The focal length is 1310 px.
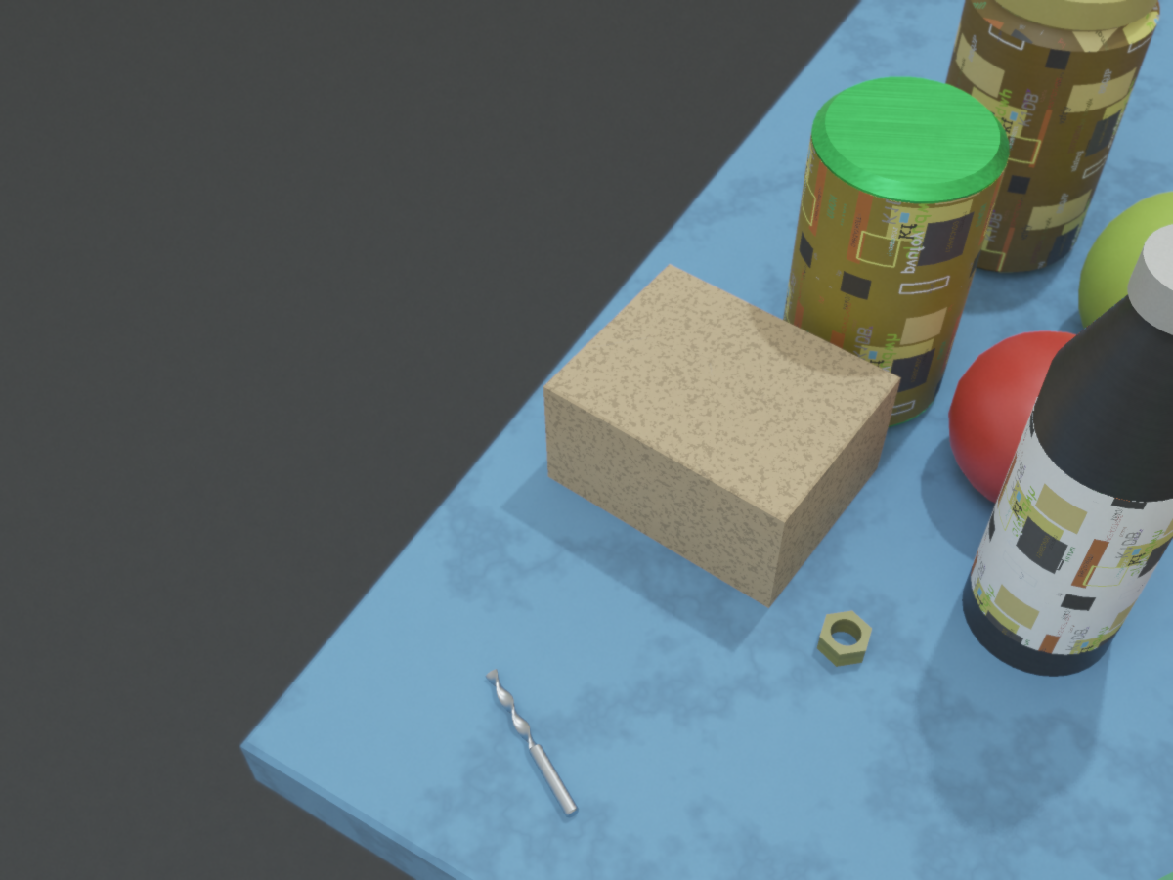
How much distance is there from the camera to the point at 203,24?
6.716ft

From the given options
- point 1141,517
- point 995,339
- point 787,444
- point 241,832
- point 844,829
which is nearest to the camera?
point 1141,517

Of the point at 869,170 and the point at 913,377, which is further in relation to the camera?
the point at 913,377

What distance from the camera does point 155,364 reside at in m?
1.586

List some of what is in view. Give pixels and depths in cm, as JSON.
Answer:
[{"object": "nut", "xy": [846, 626], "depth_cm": 45.2}]

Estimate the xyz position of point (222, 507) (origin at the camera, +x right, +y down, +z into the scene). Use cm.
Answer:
(-40.3, 7.5, 144.7)

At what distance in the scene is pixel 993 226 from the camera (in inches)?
21.44

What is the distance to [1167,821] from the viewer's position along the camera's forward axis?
0.411 metres

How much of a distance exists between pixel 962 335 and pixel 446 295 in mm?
1169

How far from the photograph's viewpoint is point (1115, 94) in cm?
49.8

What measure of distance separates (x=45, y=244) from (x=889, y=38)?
4.464 feet

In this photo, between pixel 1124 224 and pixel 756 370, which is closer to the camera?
pixel 756 370

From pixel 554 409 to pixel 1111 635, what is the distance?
20.2 centimetres

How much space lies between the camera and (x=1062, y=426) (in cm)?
36.7

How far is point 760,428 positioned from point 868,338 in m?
0.060

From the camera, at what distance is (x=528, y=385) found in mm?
1558

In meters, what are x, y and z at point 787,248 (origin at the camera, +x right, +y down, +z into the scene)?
(0.089, -0.085, 0.580)

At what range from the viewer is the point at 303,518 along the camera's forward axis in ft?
4.714
